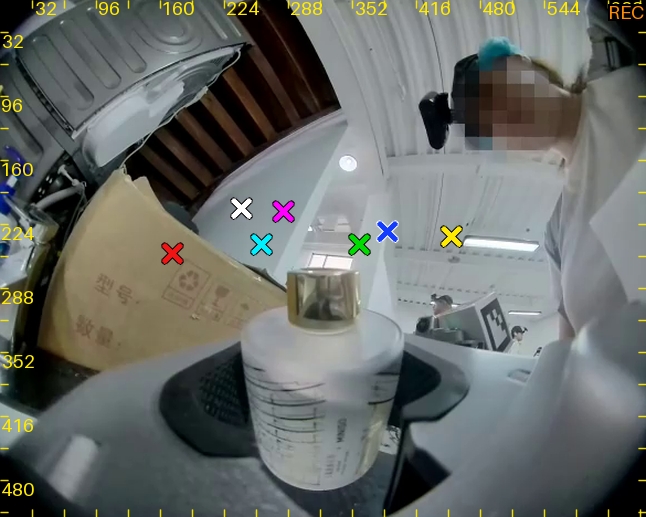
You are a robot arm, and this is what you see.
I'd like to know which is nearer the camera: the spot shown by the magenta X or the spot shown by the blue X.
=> The spot shown by the magenta X
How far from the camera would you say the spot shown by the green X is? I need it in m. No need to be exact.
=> About 1.64 meters
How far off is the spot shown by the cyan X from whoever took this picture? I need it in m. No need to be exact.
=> About 0.83 meters
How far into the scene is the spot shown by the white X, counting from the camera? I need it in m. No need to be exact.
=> About 1.19 meters
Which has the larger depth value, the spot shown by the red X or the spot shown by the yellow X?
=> The spot shown by the yellow X
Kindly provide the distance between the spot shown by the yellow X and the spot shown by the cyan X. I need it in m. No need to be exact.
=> About 2.94 meters
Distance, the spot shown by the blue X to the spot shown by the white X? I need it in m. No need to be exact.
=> About 1.46 meters
